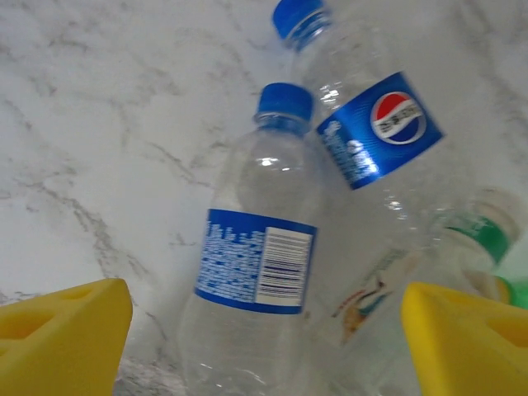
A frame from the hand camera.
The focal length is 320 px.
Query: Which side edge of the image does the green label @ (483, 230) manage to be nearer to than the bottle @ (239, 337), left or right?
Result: right
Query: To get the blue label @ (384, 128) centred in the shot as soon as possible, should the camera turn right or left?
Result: right
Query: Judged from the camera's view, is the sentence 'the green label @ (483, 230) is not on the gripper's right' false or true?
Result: false
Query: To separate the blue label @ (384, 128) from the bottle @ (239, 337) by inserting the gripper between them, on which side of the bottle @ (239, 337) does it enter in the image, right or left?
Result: right
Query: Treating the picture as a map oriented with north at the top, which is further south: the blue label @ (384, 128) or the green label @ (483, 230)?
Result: the green label
